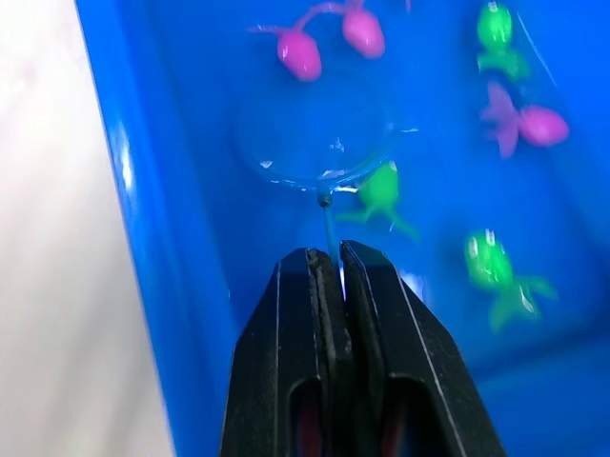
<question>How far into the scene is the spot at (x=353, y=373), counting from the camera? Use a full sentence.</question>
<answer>In this image, the depth of the spot at (x=353, y=373) is roughly 62 millimetres.</answer>
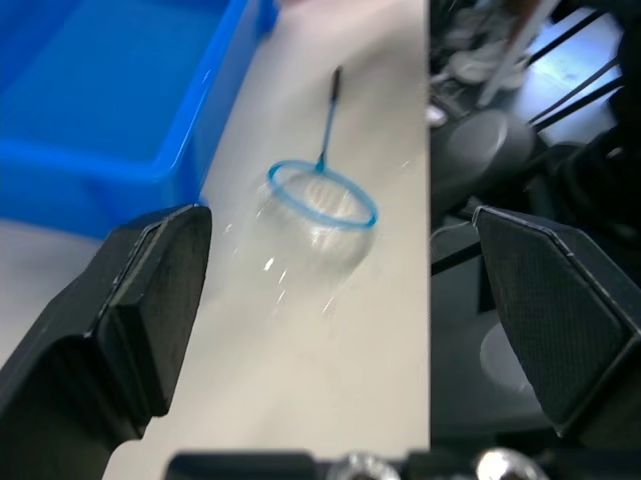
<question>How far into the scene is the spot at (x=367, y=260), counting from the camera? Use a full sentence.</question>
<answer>In this image, the depth of the spot at (x=367, y=260) is roughly 254 millimetres.</answer>
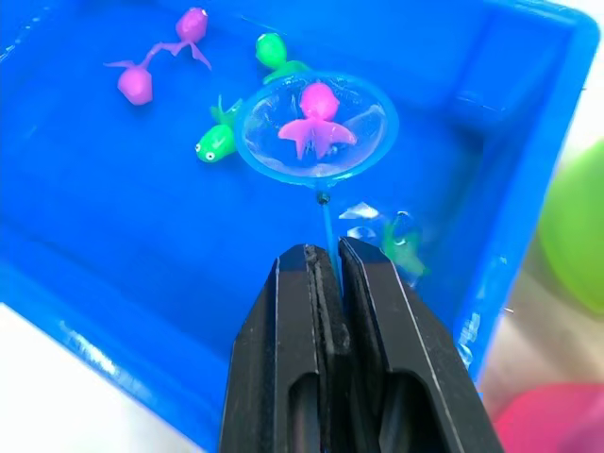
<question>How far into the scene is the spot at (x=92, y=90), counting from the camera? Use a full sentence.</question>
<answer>In this image, the depth of the spot at (x=92, y=90) is roughly 231 millimetres.</answer>
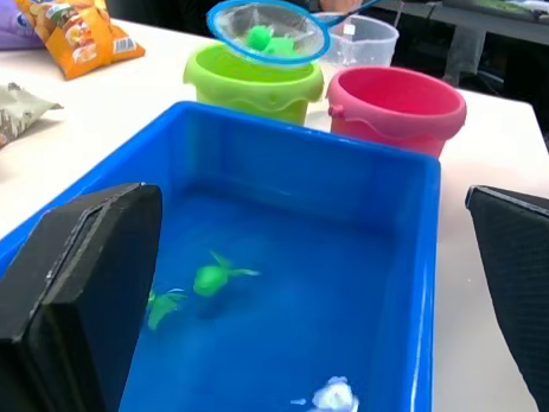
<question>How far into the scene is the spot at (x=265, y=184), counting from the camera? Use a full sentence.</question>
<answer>In this image, the depth of the spot at (x=265, y=184) is roughly 353 millimetres.</answer>
